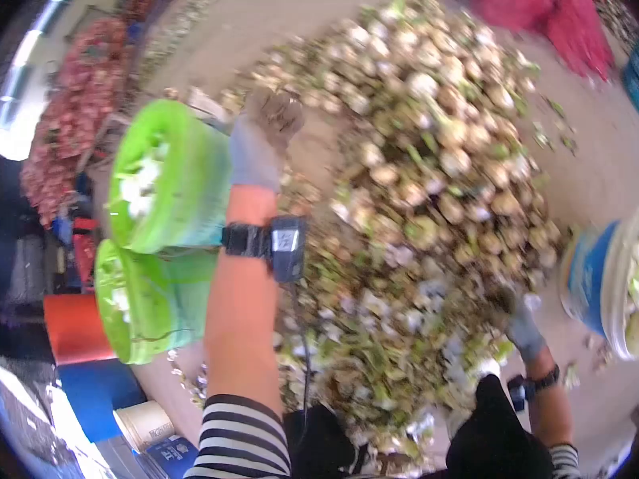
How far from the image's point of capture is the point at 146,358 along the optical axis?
393 mm

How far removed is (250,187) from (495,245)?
1.376 ft

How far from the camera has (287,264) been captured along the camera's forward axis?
0.251 m

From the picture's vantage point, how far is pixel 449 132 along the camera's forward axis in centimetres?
34.9

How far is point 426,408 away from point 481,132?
602mm

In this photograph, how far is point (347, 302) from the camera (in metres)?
0.506

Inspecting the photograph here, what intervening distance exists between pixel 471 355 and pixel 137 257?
697mm

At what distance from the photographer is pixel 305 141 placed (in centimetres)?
62.8

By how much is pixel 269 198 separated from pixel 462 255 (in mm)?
373

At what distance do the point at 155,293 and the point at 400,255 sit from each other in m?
0.522

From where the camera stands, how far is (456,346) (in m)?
0.381

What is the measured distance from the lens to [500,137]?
0.346 meters

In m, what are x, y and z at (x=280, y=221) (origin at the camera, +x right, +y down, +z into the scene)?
(-0.040, -0.019, 0.250)

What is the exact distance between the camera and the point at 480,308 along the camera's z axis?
396 mm

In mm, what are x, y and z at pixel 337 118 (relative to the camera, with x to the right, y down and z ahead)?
(45, -312, 576)

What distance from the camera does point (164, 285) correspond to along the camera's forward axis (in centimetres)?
45.0

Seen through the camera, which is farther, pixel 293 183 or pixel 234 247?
pixel 293 183

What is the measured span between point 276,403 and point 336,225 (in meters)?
0.425

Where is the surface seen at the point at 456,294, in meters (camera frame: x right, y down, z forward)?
(0.275, 0.113, 0.431)
